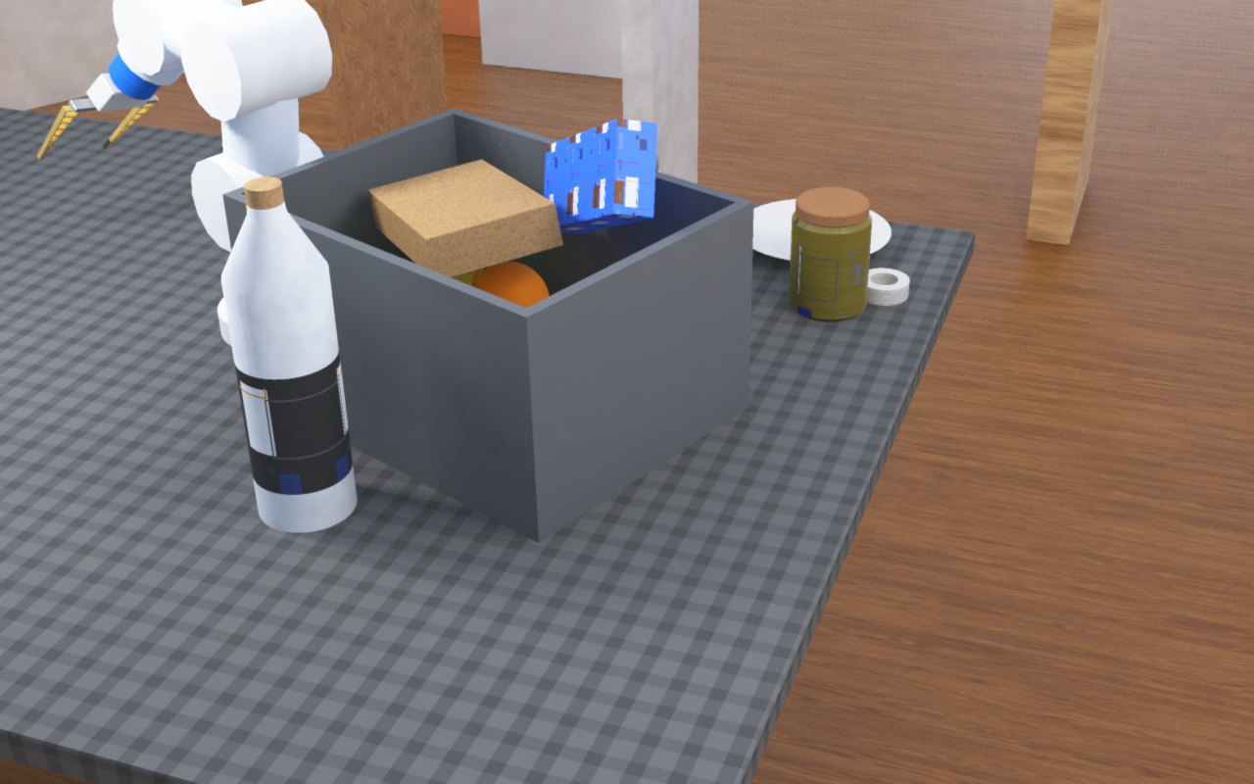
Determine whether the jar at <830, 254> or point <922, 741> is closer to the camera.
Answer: the jar at <830, 254>
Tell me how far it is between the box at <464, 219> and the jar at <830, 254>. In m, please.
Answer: 0.43 metres
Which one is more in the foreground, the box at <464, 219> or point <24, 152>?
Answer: the box at <464, 219>
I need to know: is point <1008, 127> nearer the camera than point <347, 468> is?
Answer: nope
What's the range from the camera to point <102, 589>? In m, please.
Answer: 1.32 metres
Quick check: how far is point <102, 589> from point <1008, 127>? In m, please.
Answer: 3.12 metres
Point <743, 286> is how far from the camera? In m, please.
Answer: 1.49 metres
